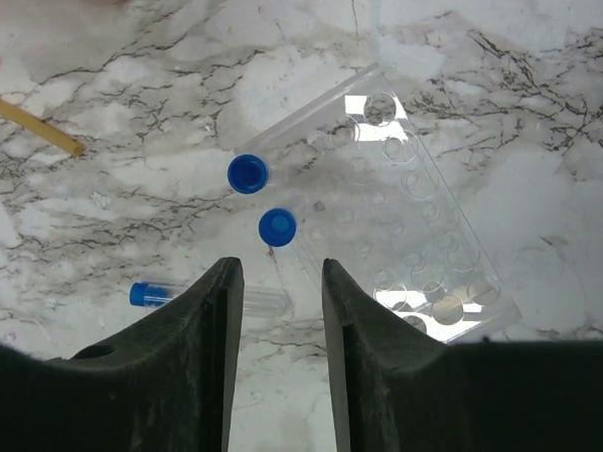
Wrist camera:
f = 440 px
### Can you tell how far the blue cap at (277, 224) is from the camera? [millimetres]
148 mm

